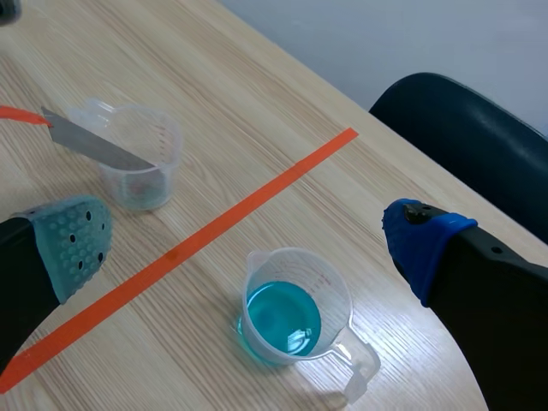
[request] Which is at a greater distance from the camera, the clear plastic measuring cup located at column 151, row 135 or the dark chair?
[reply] the dark chair
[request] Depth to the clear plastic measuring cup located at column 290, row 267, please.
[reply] 315 millimeters
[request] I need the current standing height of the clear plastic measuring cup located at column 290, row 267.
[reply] 83 millimeters
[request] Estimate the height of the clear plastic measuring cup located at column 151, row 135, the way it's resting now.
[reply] 84 millimeters
